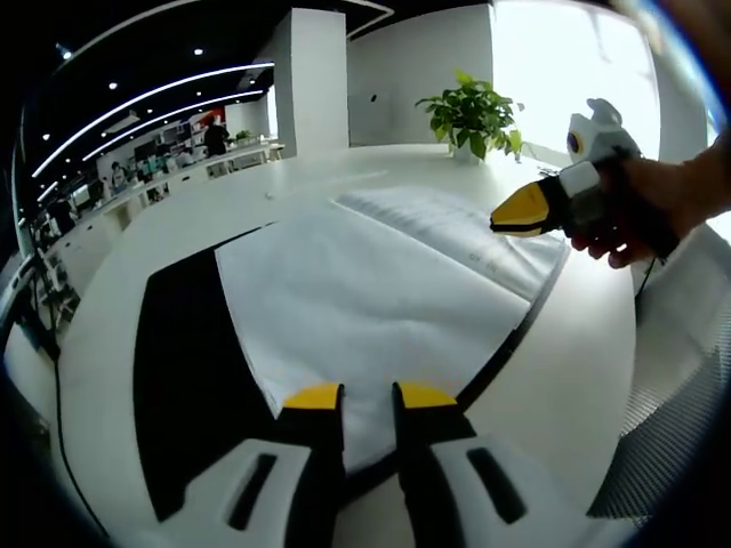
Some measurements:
Q1. What's the camera's distance to the spot at (408,71)? Roughly is fine. Write numbers in words.
A1. seven feet

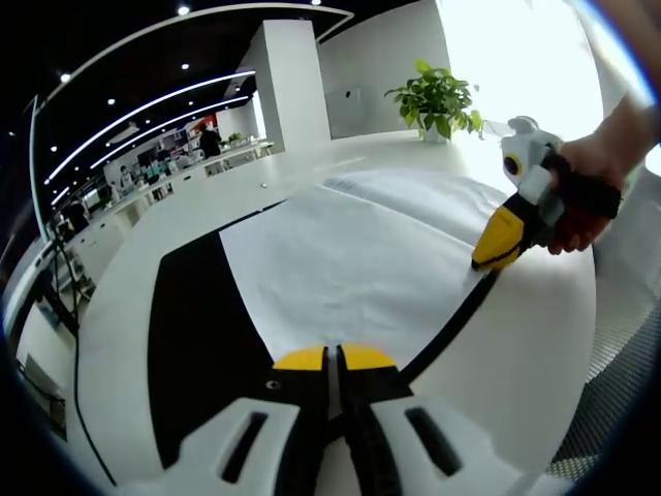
Q2. What's the camera's distance to the spot at (410,138)? Roughly is fine. Write numbers in words.
A2. three feet

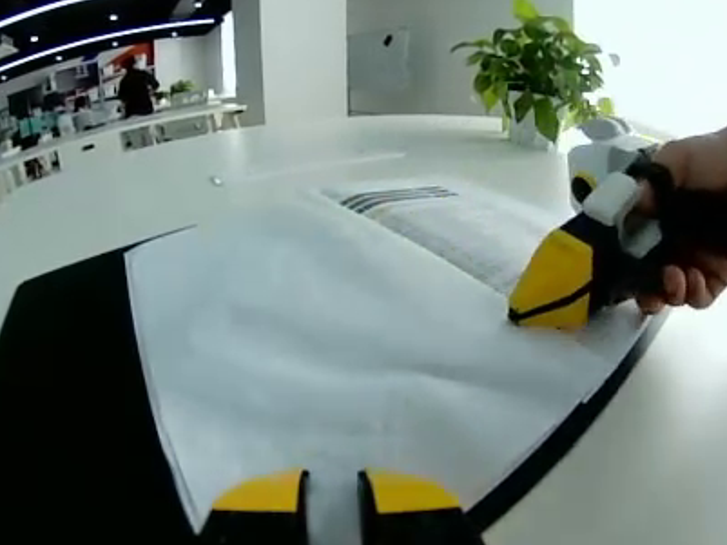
Q3. What's the camera's distance to the spot at (100,223)? Roughly is fine. Write numbers in words.
A3. one foot

